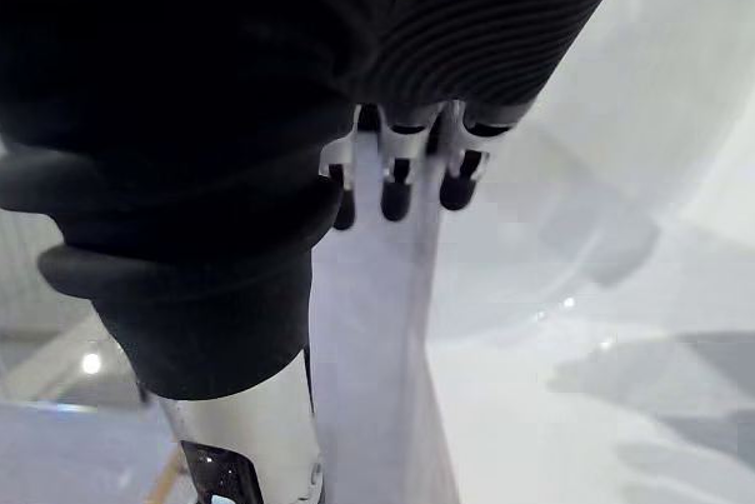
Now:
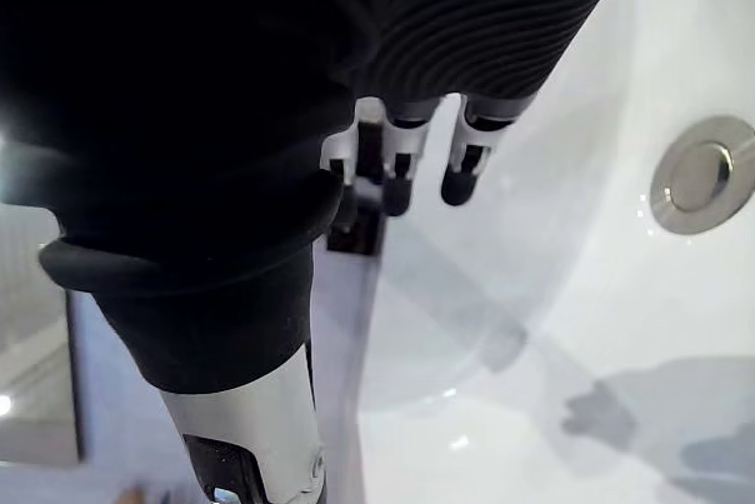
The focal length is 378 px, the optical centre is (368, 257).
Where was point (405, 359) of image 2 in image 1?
[482, 281]
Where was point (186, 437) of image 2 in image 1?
on the gripper
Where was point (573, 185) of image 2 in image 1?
[728, 7]
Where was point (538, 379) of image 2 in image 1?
[675, 290]
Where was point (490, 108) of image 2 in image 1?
on the gripper
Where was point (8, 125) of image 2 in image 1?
on the gripper
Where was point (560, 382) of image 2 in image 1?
[715, 289]
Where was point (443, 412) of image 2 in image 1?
[534, 340]
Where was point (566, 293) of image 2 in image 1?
[720, 167]
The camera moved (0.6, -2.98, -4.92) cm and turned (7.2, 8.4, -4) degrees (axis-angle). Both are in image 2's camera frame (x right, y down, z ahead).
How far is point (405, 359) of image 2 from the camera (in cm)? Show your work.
Match in image 1: (482, 281)
Lens distortion: small
With the camera's turn undone = (482, 281) rotated by (-7.2, -8.4, 4) degrees = (422, 334)
Shift in y = 334 - 359 = -25 px
Pixels from centre = 334 - 257 = 77 px
Depth = (focal length × move down - pixels from centre × move ahead) / shift = (378 × (-2.98) - 77 × (-4.92)) / (-25) = (-1126.44 - (-378.84)) / (-25) = -747.6 / (-25) = 29.9 cm
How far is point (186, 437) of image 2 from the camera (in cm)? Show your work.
Match in image 1: it moves with the camera, so can't triangulate
Estimated depth ≈ 6.7 cm
